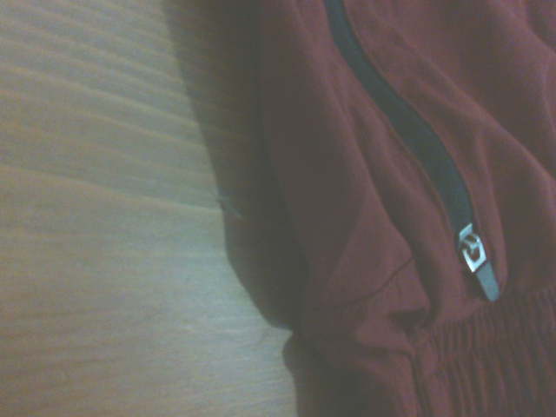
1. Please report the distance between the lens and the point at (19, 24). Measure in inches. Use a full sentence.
Along the camera's viewing axis, the point at (19, 24) is 3.3 in out.
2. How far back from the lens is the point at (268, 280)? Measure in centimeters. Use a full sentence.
From the viewpoint of this photo, the point at (268, 280) is 11.9 cm away.
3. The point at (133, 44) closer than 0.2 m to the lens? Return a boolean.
True
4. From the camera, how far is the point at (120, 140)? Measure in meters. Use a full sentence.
From the viewpoint of this photo, the point at (120, 140) is 0.095 m away.
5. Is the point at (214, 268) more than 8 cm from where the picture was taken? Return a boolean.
True
